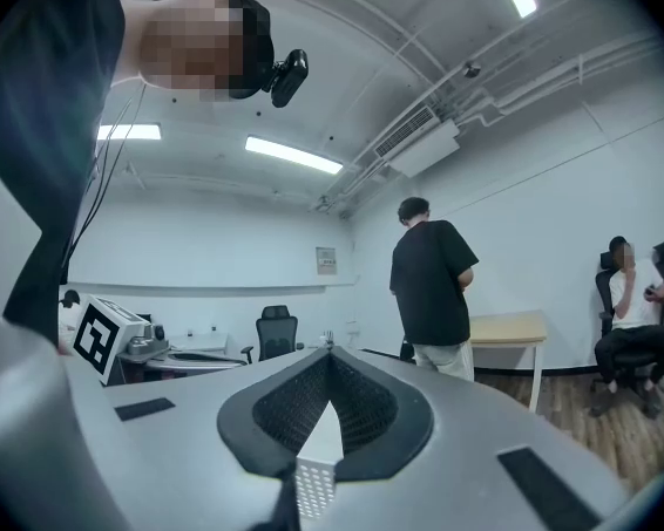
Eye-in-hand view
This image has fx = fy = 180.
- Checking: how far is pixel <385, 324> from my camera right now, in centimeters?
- 300 cm
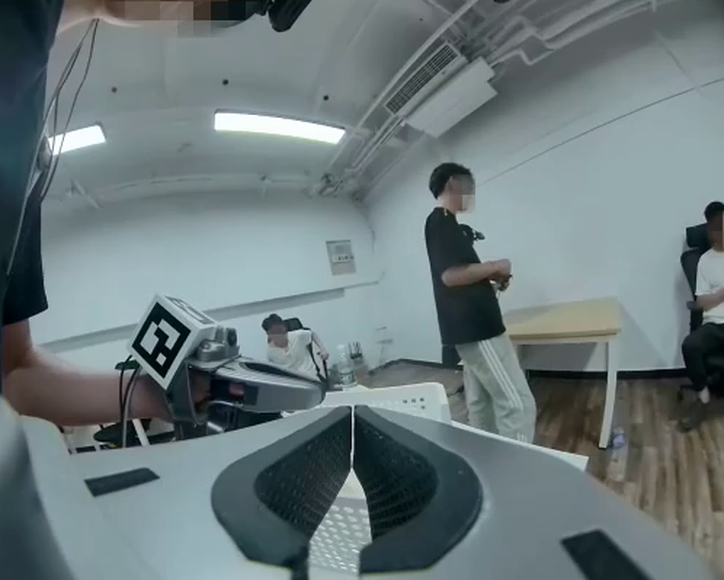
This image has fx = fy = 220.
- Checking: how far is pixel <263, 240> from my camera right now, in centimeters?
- 282 cm
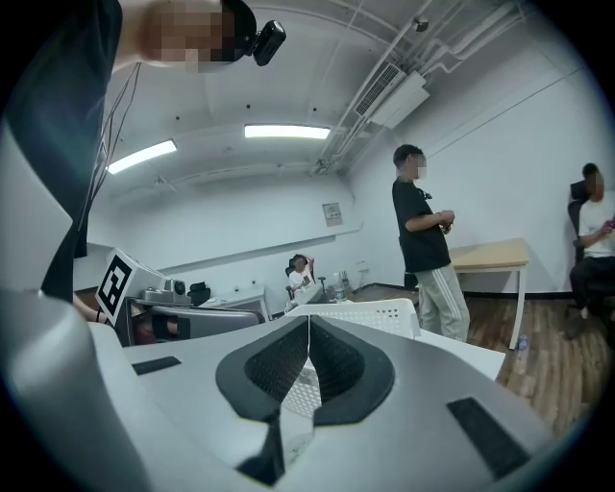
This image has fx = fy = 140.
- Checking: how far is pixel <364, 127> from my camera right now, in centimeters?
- 213 cm
